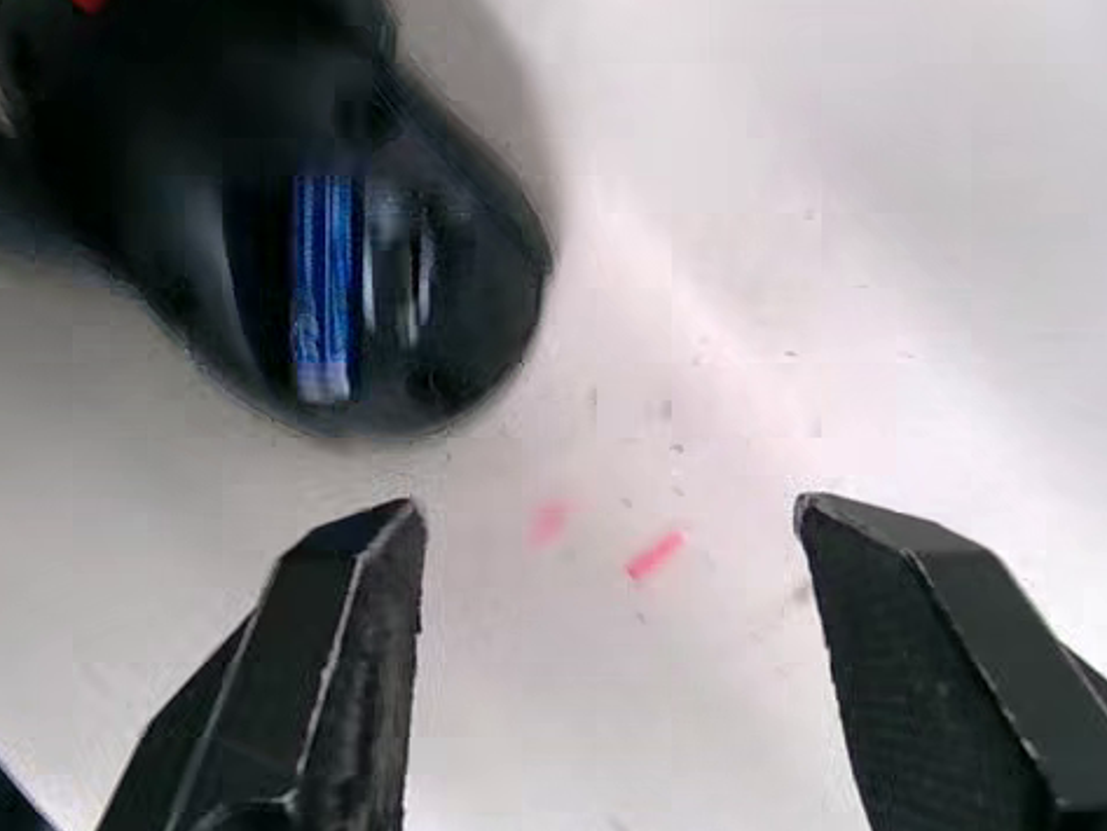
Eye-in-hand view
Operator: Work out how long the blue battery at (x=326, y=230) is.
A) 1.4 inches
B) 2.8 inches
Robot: A
